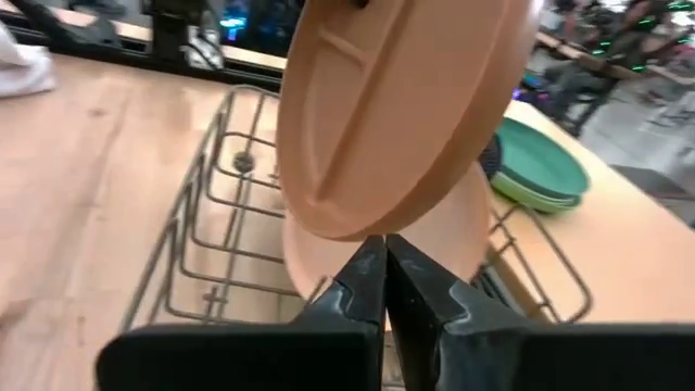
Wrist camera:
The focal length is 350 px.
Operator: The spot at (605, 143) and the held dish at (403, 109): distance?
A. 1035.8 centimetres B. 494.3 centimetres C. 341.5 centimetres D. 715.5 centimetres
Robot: B
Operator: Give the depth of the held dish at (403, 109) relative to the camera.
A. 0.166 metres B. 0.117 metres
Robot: A
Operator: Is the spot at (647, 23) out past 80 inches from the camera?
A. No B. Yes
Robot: B
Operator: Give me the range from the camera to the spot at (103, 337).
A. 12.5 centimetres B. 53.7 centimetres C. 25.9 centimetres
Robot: C
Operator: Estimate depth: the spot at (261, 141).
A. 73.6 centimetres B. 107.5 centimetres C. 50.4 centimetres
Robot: C
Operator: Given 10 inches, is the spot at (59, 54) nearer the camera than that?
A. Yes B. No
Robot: B
